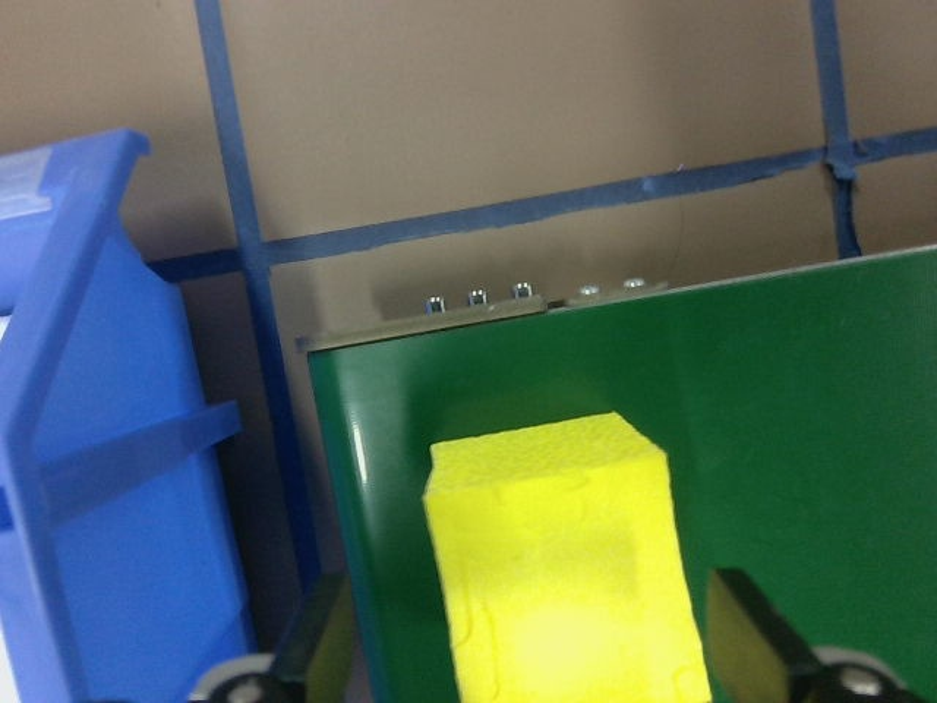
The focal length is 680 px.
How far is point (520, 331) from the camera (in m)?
0.210
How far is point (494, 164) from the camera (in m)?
0.273
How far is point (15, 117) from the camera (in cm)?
28.1
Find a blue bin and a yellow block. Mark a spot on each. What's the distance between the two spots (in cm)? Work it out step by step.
Blue bin: at (122, 585), depth ~ 19.1 cm
Yellow block: at (551, 516), depth ~ 17.4 cm
Offset in the image plane ~ 12.1 cm
Depth offset = 19.1 - 17.4 = 1.7 cm
Total distance = sqrt(offset in the image plane**2 + depth offset**2) = sqrt(12.1**2 + 1.7**2) = 12.2 cm
